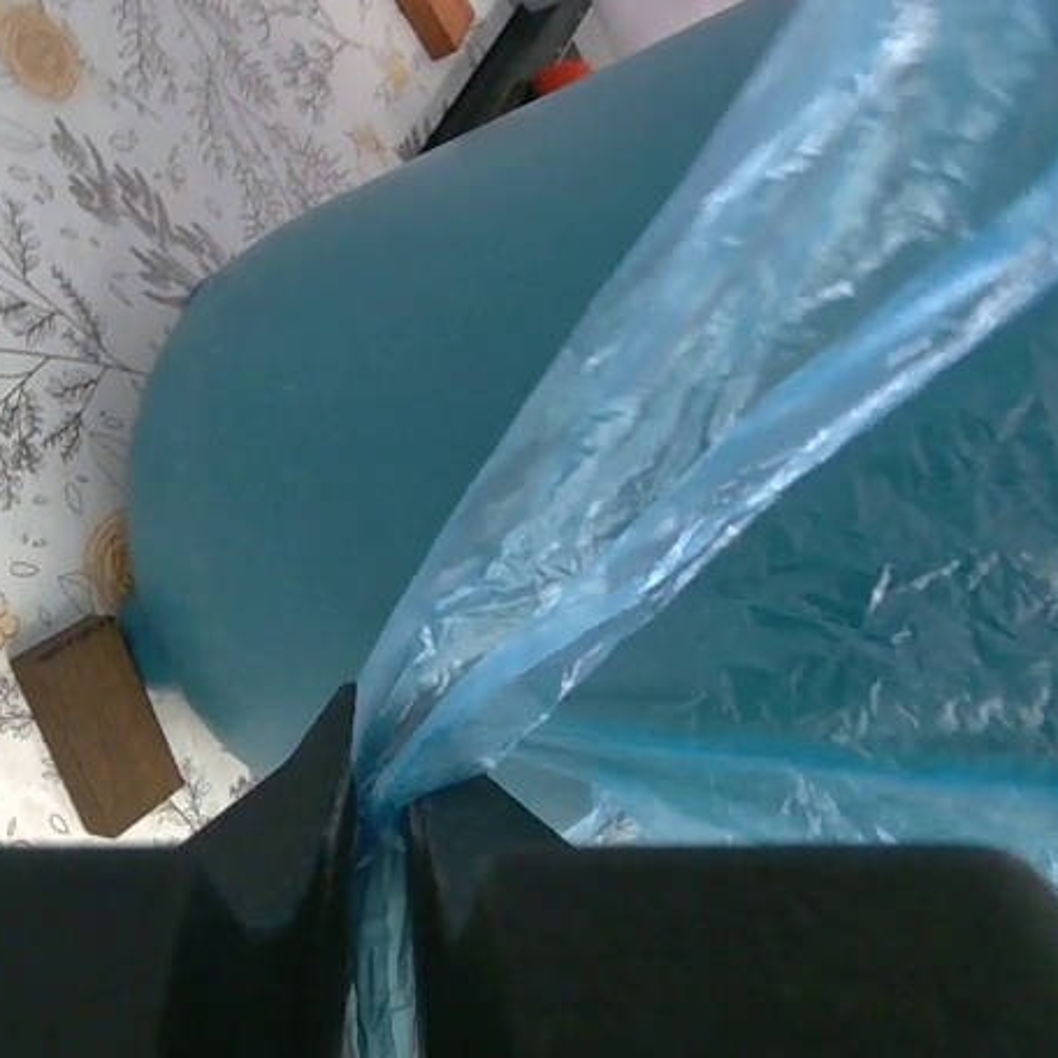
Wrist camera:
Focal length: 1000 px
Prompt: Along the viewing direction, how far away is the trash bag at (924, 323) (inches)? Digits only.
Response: 4.4

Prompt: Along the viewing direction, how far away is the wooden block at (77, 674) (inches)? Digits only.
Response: 11.2

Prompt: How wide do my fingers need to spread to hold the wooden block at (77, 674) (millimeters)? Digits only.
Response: 31

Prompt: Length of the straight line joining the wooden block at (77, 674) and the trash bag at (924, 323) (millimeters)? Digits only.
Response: 237

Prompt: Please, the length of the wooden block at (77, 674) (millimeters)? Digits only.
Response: 61

